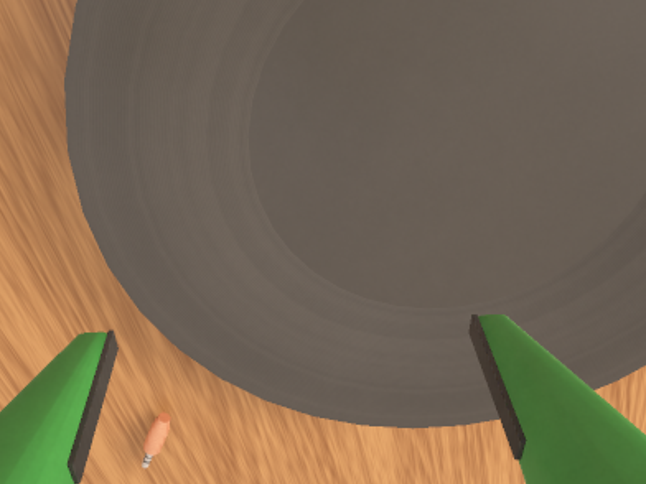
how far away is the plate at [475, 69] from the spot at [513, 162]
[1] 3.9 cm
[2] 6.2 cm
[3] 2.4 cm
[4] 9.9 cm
[1]
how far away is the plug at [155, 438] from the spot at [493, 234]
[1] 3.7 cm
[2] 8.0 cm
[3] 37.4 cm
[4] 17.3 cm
[4]
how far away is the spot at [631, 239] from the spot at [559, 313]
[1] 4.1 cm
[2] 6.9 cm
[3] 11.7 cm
[1]
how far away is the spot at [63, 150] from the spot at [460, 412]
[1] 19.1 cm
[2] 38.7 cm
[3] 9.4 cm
[1]
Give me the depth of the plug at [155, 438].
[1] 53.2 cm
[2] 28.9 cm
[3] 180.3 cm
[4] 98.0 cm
[2]
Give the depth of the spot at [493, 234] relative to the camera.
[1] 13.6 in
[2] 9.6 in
[2]
